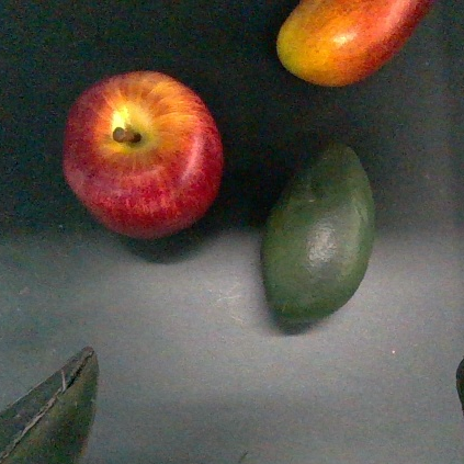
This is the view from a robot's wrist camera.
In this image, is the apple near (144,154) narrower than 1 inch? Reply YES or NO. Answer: NO
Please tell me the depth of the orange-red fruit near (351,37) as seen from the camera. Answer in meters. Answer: Roughly 0.221 meters
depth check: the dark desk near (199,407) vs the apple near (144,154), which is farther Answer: The dark desk
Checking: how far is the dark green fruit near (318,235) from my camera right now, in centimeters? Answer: Roughly 20.2 centimeters
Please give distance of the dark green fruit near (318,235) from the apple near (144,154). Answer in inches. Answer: Roughly 3.4 inches
